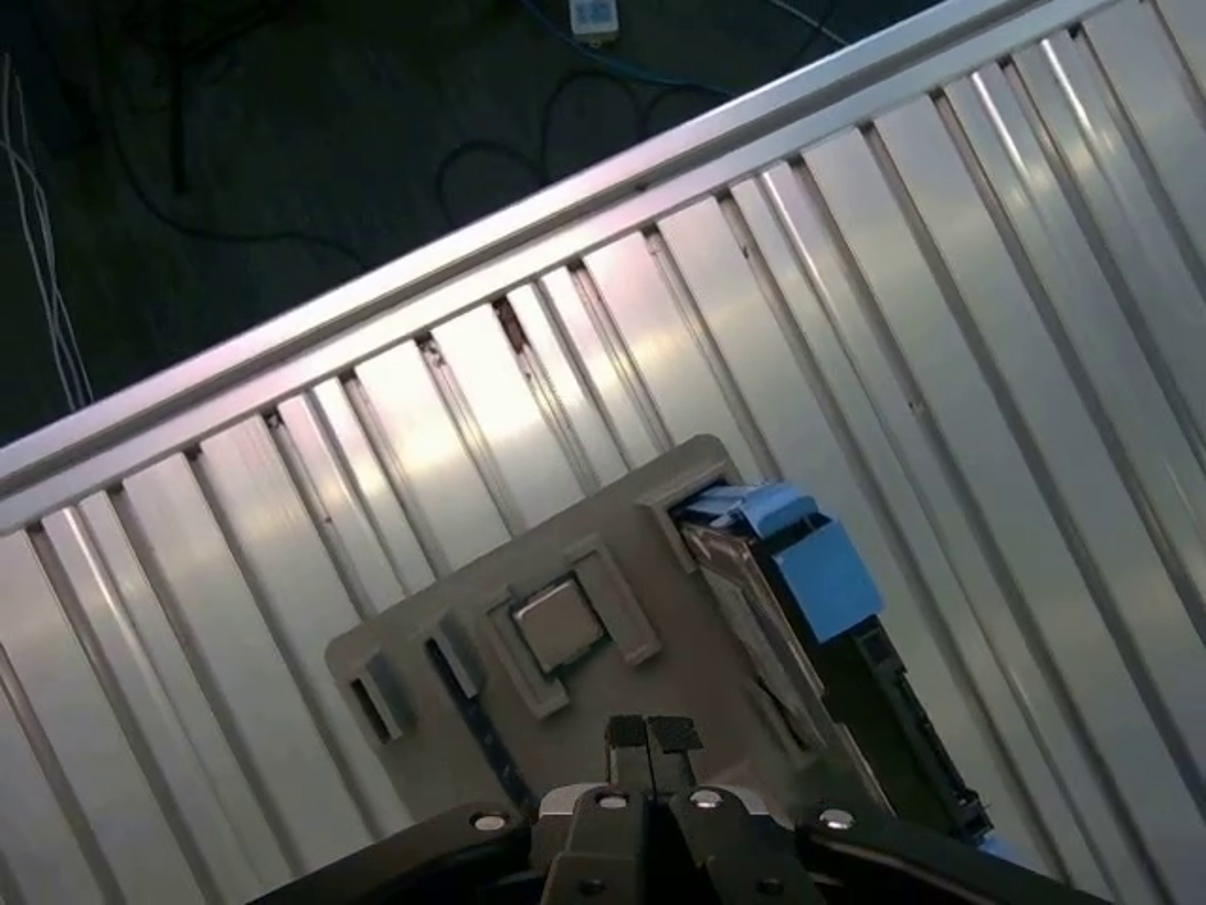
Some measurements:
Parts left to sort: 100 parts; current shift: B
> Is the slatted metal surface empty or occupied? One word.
Occupied
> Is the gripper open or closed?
It is closed.
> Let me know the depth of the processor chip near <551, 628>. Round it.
Somewhere near 33cm.
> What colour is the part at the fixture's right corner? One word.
Blue
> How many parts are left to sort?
There are 100 parts left to sort.
